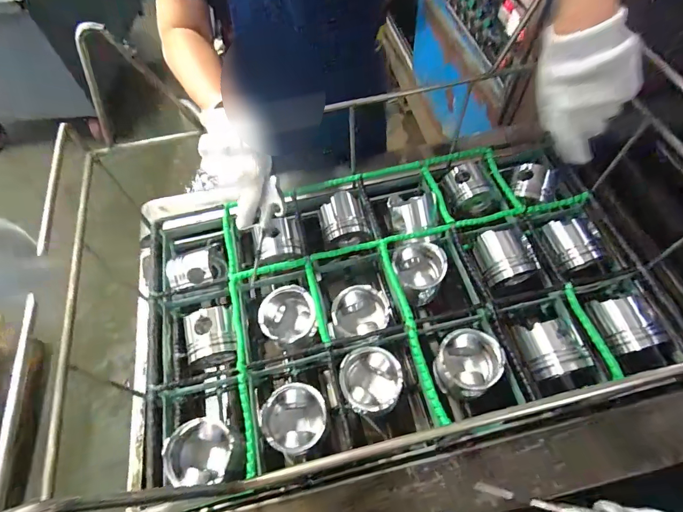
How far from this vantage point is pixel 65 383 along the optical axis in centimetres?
127.8

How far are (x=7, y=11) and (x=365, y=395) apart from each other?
192.1 centimetres

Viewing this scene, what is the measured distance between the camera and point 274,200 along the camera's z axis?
557 mm

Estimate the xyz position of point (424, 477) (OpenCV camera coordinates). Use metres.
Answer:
(0.118, 0.315, 0.550)

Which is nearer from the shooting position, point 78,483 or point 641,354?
point 641,354

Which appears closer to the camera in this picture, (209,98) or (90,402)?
(209,98)

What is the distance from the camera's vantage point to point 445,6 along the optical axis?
1.241 meters

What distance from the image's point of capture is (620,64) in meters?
0.426

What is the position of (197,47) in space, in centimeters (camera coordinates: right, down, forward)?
(-21.8, -31.5, 58.4)

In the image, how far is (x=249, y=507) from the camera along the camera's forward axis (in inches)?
21.42

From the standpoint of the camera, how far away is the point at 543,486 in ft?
1.762

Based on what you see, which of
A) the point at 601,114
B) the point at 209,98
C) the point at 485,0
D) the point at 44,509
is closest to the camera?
the point at 44,509

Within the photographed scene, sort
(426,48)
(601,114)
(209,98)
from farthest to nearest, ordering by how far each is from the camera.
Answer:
(426,48), (209,98), (601,114)

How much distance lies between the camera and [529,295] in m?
0.670

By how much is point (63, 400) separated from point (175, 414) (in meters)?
0.932

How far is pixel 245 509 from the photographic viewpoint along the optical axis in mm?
542

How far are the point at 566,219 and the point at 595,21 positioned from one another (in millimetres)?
374

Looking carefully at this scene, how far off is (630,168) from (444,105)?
35.54 inches

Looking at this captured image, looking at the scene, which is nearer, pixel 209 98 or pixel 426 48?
pixel 209 98

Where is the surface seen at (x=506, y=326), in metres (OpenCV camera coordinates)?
(0.277, 0.118, 0.649)

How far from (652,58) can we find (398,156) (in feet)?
5.208

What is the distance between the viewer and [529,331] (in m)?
0.617

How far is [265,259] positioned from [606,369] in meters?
0.567
